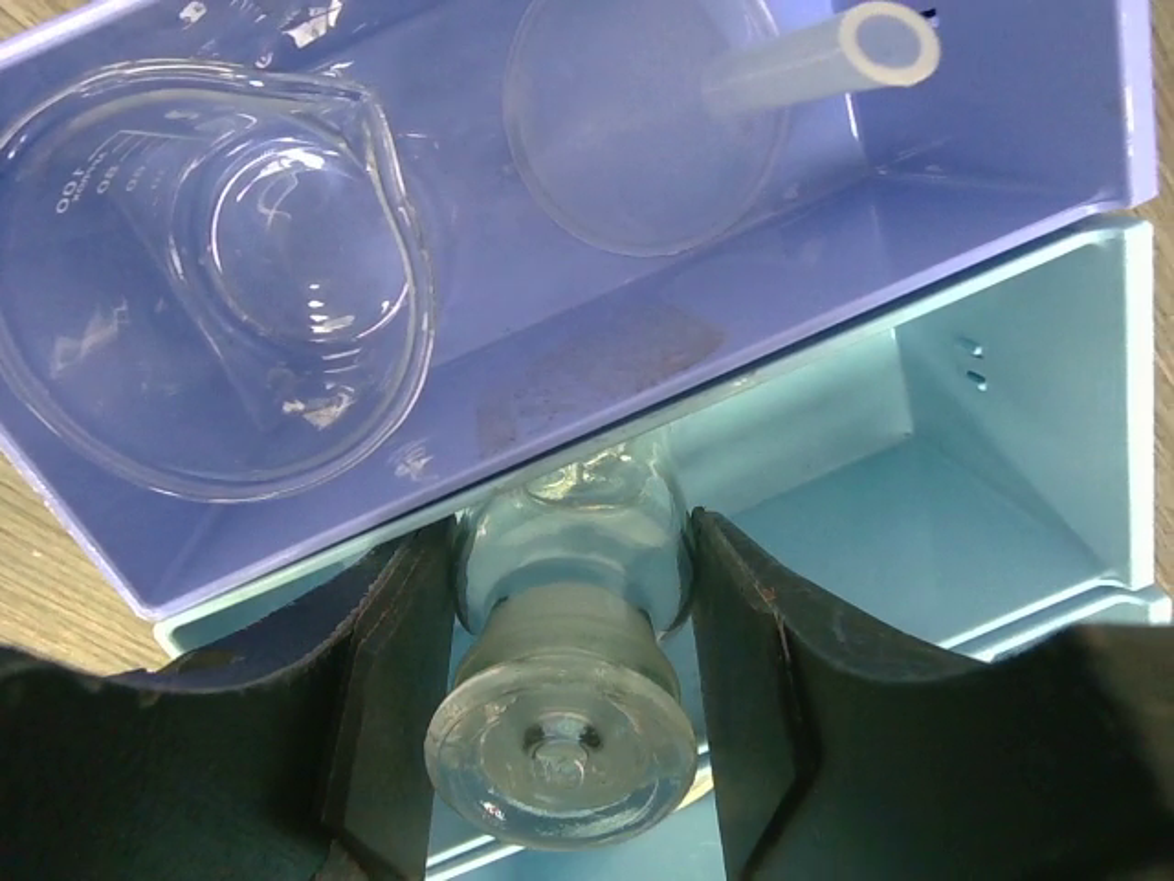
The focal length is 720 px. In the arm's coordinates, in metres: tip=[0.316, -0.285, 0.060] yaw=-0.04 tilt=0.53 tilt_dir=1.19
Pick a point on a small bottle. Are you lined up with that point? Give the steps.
Small bottle: at (560, 735)
Going straight down, the gripper lands at: (572, 532)
Error right in the picture ≈ -0.012 m
Error up in the picture ≈ -0.001 m
Picture right, in the arm's axes = (cos(yaw), sin(yaw)) = (cos(-0.04), sin(-0.04)) = (0.999, -0.040)
Picture up, in the arm's axes = (-sin(yaw), cos(yaw)) = (0.040, 0.999)
Move = error right × picture right + error up × picture up = -0.012 × (0.999, -0.040) + (-0.001) × (0.040, 0.999) = (-0.012, -0.001) m
Target = tip + move = (0.316, -0.285) + (-0.012, -0.001) = (0.304, -0.286) m
Distance to move = √((-0.012)² + (-0.001)²) = 0.012 m
Lined up (within 0.02 m)? 0.012 < 0.02, so yes
